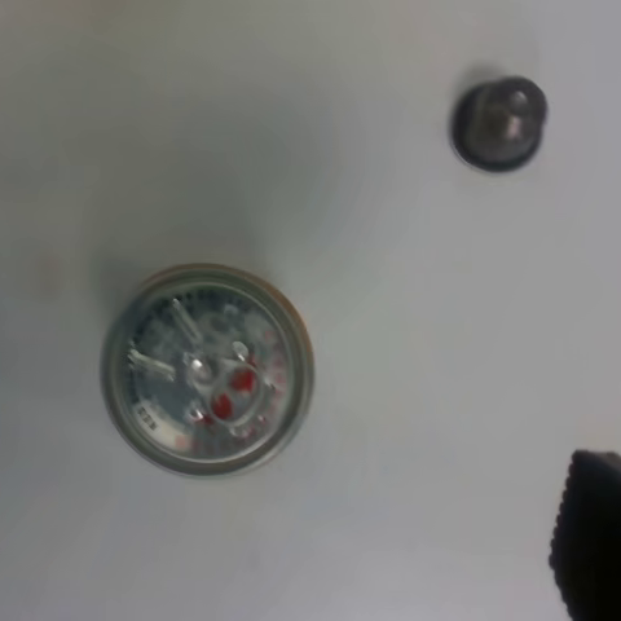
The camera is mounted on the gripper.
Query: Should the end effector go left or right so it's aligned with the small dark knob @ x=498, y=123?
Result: Right.
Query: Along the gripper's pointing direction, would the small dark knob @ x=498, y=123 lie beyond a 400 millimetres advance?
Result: No.
